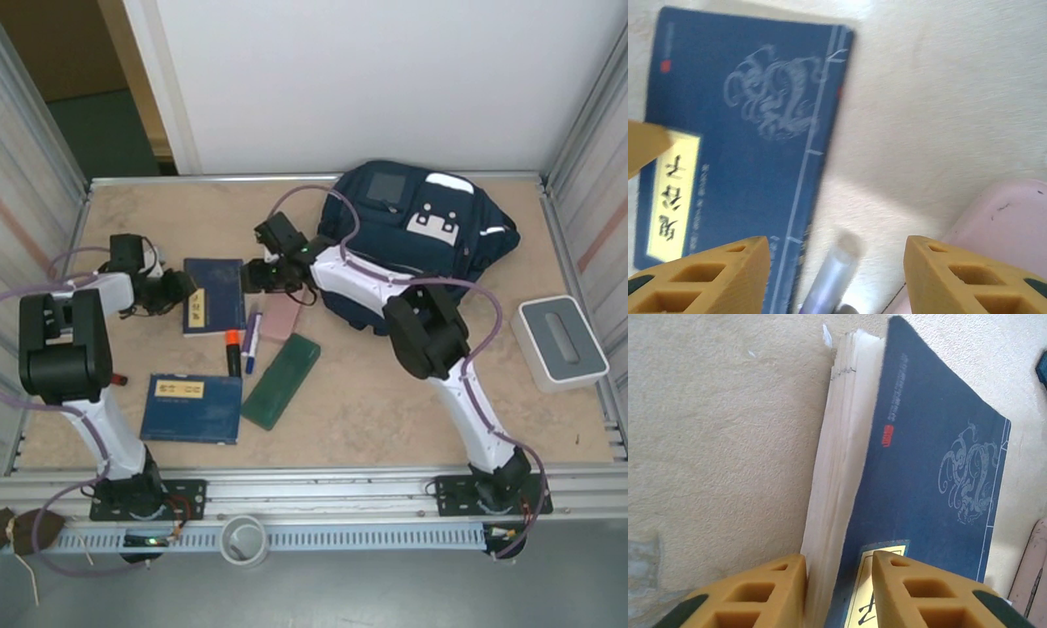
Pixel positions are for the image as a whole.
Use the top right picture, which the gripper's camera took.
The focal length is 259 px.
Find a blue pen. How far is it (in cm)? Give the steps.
Position in the image: (834, 275)
Edge pixels: (819, 269), (848, 284)
Apparent span = sqrt((848 - 819)^2 + (284 - 269)^2) = 33 px
Physical span: about 1.8 cm
Distance = focal length * physical span / apparent span = 259 * 1.8 / 33 = 14.1 cm
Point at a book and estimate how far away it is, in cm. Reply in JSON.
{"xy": [747, 130], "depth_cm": 15.6}
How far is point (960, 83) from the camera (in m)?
0.111
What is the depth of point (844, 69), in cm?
13.3
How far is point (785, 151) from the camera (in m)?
0.145
